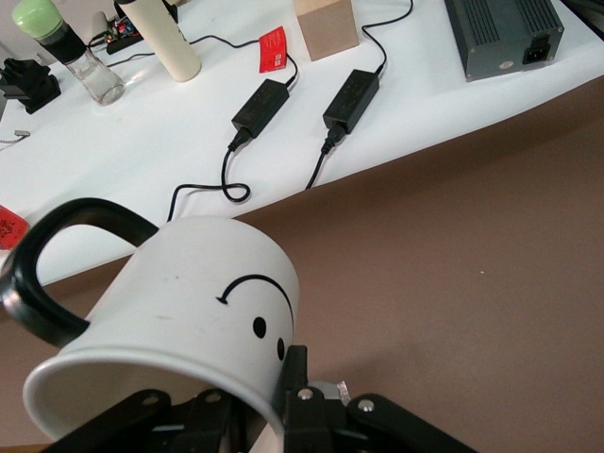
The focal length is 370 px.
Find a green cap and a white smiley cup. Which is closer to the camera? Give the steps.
Green cap: pixel (39, 18), depth: about 65.0 cm
White smiley cup: pixel (195, 316), depth: about 12.4 cm
Depths: 12.4 < 65.0
Answer: white smiley cup
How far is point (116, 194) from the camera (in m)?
0.663
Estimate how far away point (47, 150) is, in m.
0.793
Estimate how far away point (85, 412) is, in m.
0.146
